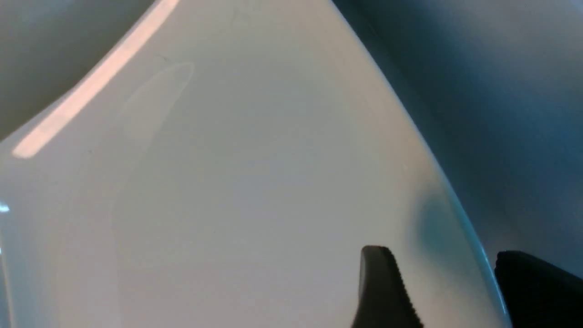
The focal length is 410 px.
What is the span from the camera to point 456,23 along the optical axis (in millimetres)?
191

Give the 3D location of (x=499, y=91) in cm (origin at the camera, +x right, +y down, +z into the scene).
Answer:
(9.3, -3.5, 18.6)

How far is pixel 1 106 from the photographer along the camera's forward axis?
0.889 feet

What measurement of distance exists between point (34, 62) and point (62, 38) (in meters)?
0.02

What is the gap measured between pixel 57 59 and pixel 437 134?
0.25m

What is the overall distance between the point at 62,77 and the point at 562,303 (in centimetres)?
29.4

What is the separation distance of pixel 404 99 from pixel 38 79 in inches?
9.38

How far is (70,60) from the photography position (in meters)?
0.27

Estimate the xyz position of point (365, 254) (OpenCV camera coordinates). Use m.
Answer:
(0.019, 0.023, 0.111)

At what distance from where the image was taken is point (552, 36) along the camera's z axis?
14.2cm

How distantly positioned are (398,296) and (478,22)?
13.6 cm

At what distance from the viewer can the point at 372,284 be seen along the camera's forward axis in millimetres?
94

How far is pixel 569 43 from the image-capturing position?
0.14 metres

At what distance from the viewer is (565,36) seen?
0.14m

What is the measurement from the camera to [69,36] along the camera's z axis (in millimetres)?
257

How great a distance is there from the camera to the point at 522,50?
15.9 cm

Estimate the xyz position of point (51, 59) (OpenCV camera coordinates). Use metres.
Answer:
(-0.154, -0.070, 0.263)
